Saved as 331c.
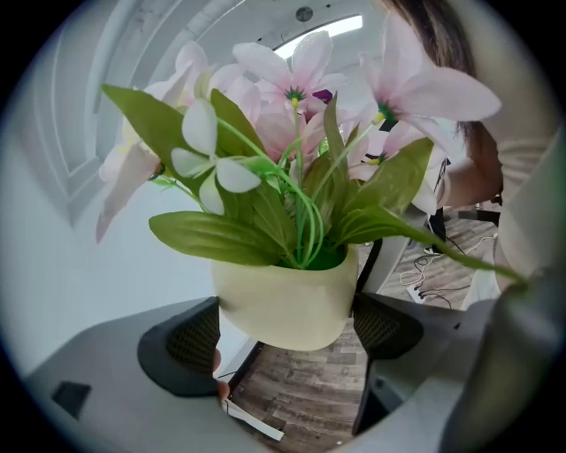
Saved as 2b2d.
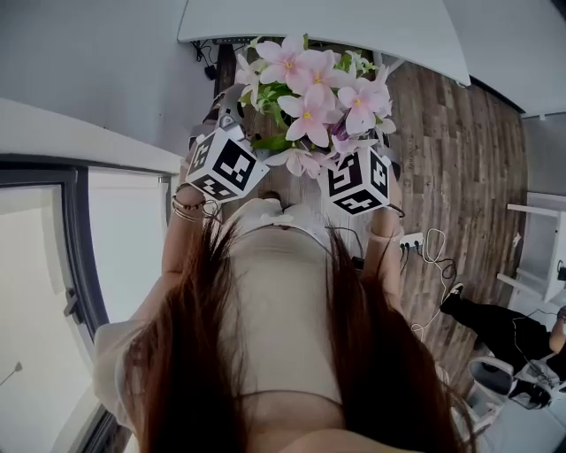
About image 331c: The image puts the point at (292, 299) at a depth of 7.0 cm.
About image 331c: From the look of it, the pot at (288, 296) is 7.0 cm from the camera.
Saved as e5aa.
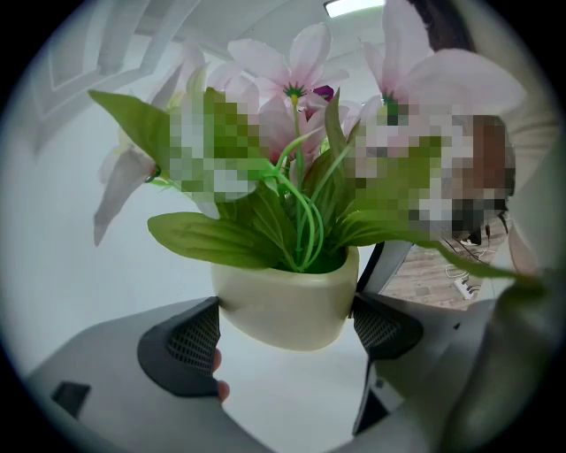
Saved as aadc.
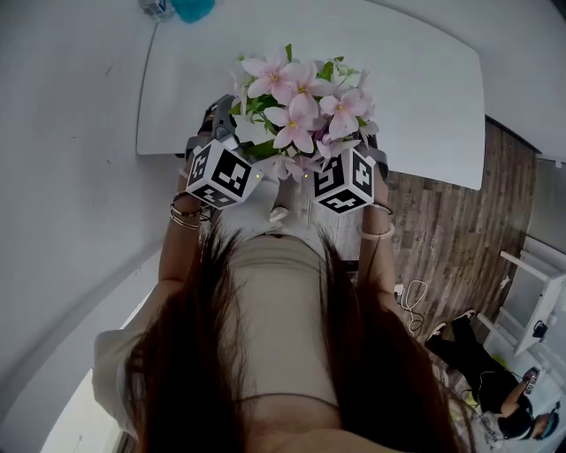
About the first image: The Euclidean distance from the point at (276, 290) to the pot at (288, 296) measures 0.8 cm.
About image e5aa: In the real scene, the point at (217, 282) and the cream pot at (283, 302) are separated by 4.2 cm, point to point.
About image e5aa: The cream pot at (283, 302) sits 5.9 cm from the camera.
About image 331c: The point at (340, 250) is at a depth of 8.6 cm.
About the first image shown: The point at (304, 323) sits 7.3 cm from the camera.
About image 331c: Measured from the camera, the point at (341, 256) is 8.5 cm away.
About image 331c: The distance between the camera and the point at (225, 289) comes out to 8.1 cm.
